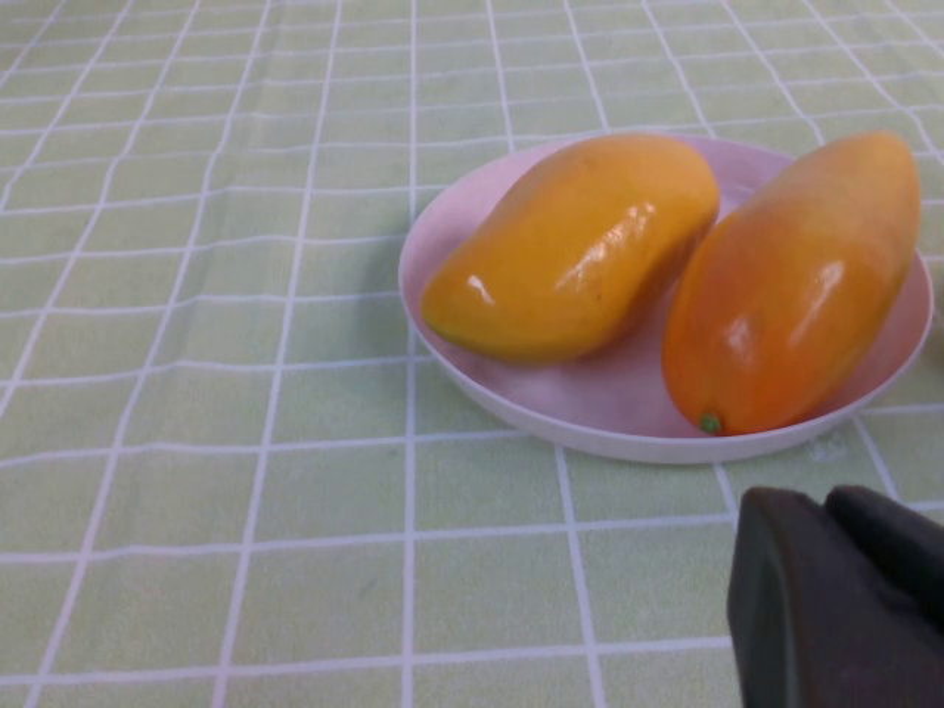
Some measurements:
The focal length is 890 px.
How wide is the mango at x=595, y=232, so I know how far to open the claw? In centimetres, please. Best guess: 6.2 cm.
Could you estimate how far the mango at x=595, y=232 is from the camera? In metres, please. 0.278 m, roughly.
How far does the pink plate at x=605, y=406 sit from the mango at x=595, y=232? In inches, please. ~2.2 in
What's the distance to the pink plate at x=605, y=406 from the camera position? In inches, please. I'd estimate 11.4 in.
